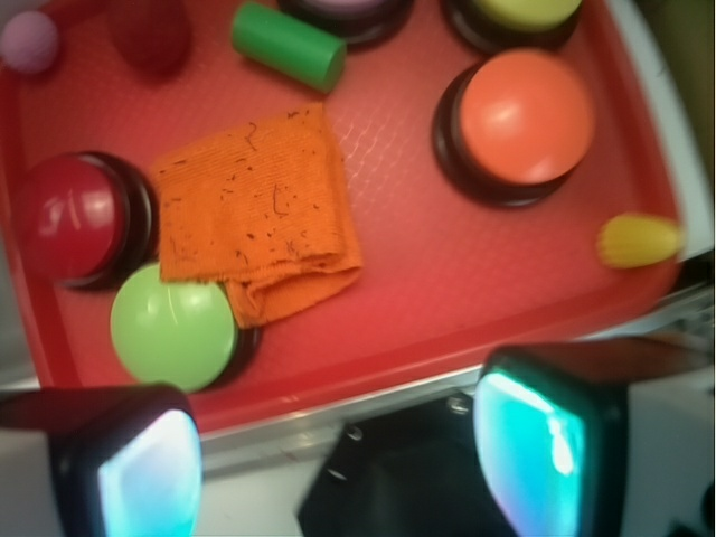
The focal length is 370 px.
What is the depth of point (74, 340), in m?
0.229
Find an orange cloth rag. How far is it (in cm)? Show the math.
Location: (254, 215)
Endpoints: (159, 254), (346, 195)
Size in pixels = sqrt((346 - 159)^2 + (254 - 195)^2) = 196 px
Real size: about 10.4 cm
Distance from the camera = focal length * real size / size in pixels = 370 * 10.4 / 196 = 19.6 cm
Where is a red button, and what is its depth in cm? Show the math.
Location: (68, 207)
Endpoints: (51, 158), (88, 277)
Size in pixels = sqrt((88 - 51)^2 + (277 - 158)^2) = 125 px
Real size: about 7.1 cm
Distance from the camera = focal length * real size / size in pixels = 370 * 7.1 / 125 = 21.0 cm
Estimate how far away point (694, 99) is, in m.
0.218
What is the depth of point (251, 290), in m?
0.197
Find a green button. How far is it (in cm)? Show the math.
Location: (175, 332)
Endpoints: (112, 310), (233, 351)
Size in pixels = sqrt((233 - 112)^2 + (351 - 310)^2) = 128 px
Real size: about 6.8 cm
Distance from the camera = focal length * real size / size in pixels = 370 * 6.8 / 128 = 19.7 cm
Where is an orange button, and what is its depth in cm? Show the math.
Location: (526, 106)
Endpoints: (469, 84), (586, 150)
Size in pixels = sqrt((586 - 469)^2 + (150 - 84)^2) = 134 px
Real size: about 7.2 cm
Distance from the camera = focal length * real size / size in pixels = 370 * 7.2 / 134 = 19.9 cm
